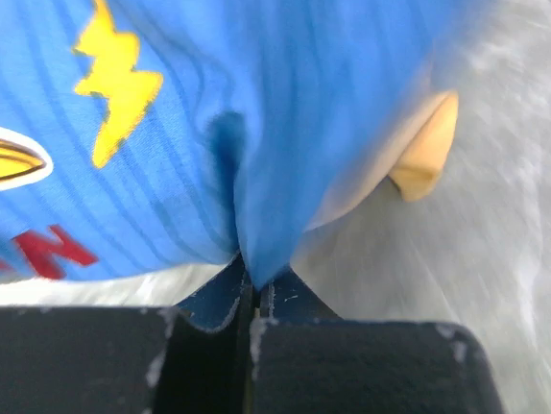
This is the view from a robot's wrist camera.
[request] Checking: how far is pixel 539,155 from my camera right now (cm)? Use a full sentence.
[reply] From the lens, pixel 539,155 is about 22.9 centimetres away.
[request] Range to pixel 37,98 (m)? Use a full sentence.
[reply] From the lens, pixel 37,98 is about 0.102 metres away.
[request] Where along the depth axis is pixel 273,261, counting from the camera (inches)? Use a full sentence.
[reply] Pixel 273,261 appears at a camera distance of 4.6 inches.
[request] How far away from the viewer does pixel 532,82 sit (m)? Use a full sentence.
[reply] Pixel 532,82 has a depth from the camera of 0.233 metres.
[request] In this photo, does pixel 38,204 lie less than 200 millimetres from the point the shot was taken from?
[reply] Yes.
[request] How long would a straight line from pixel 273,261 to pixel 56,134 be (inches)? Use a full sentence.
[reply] The 3D distance between pixel 273,261 and pixel 56,134 comes to 2.9 inches.
